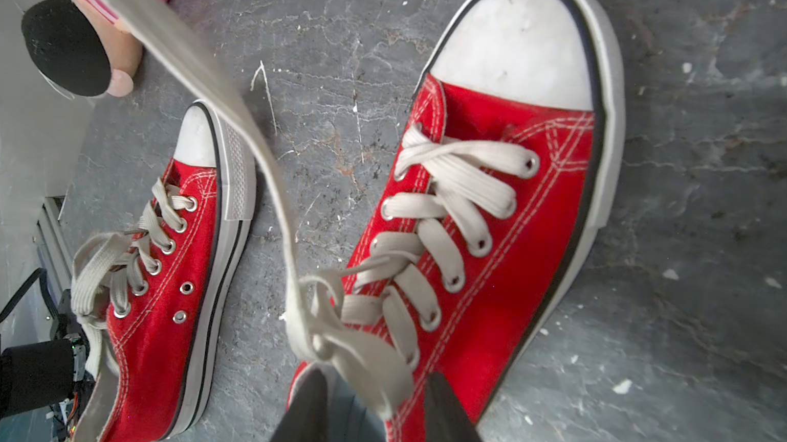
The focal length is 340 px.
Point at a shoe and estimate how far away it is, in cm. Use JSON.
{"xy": [470, 254], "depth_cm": 12.4}
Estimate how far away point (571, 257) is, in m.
0.121
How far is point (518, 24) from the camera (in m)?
0.133
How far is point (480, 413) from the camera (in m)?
0.126
